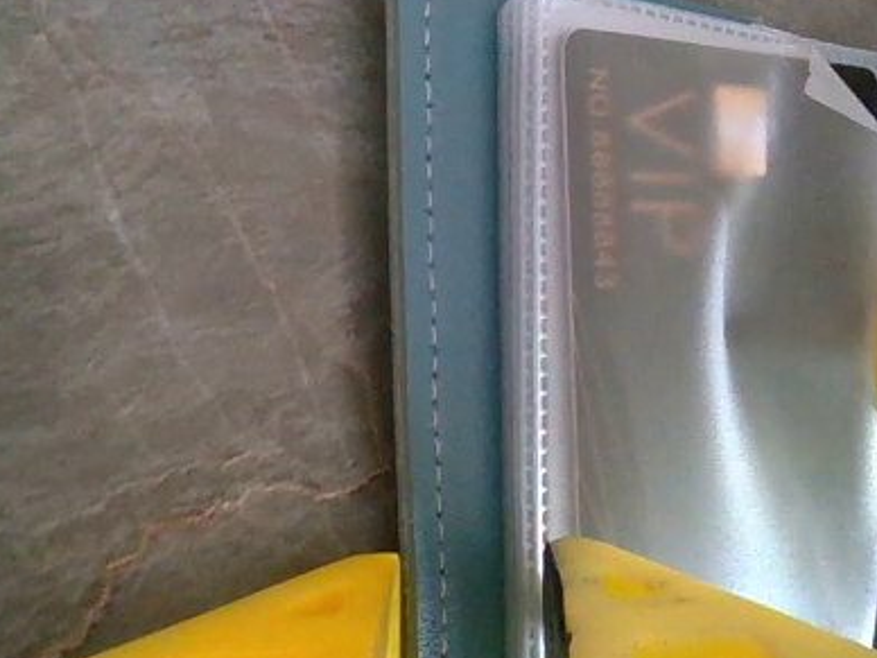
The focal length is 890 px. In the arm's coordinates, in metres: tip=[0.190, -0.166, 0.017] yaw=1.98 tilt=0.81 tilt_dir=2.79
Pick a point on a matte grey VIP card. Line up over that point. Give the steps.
Matte grey VIP card: at (728, 172)
Where the gripper would land: (471, 583)
Error right in the image: about 0.035 m
Error up in the image: about 0.047 m
Image right, in the arm's axes = (cos(yaw), sin(yaw)) = (cos(1.98), sin(1.98)) = (-0.398, 0.917)
Image up, in the arm's axes = (-sin(yaw), cos(yaw)) = (-0.917, -0.398)
Move = error right * image right + error up * image up = 0.035 * (-0.398, 0.917) + 0.047 * (-0.917, -0.398) = (-0.057, 0.013) m
Goal = tip + move = (0.190, -0.166) + (-0.057, 0.013) = (0.133, -0.153) m
Distance to move = sqrt((-0.057)^2 + 0.013^2) = 0.058 m
Lined up before moving (within 0.02 m)? 0.058 >= 0.02, so no
